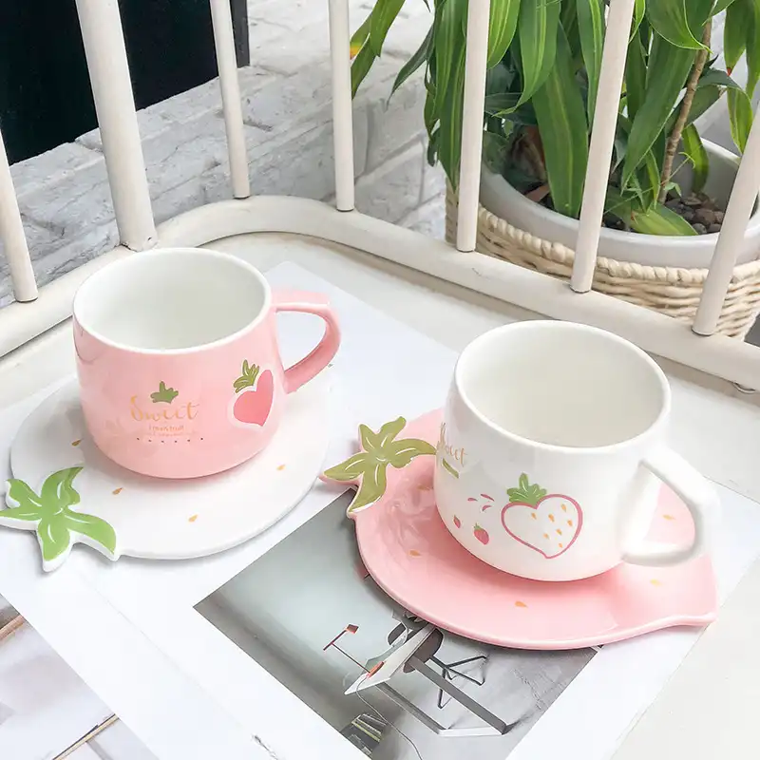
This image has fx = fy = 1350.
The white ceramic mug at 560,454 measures 11.2 cm across.
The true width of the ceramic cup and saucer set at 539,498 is 15.4 cm.
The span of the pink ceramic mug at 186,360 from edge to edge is 11.0 cm.
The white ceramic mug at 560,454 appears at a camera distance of 48.7 cm.
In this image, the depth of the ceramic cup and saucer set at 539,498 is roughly 49.7 cm.
